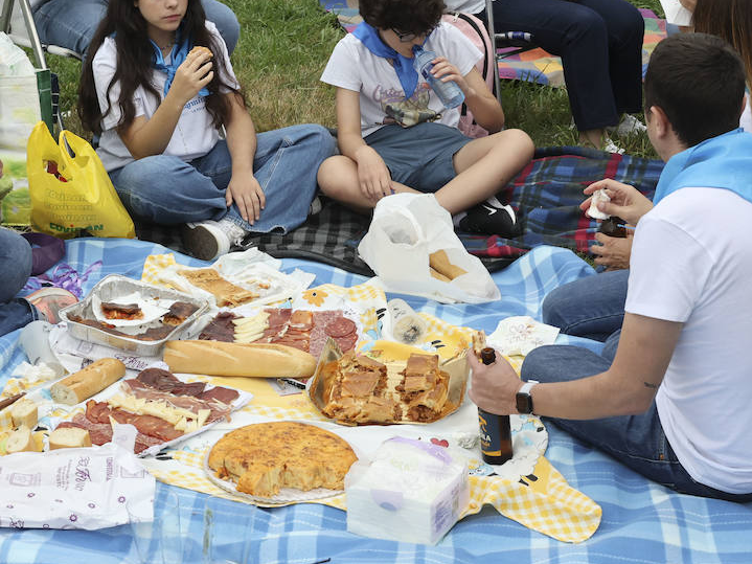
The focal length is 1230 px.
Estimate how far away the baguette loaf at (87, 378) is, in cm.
339.3
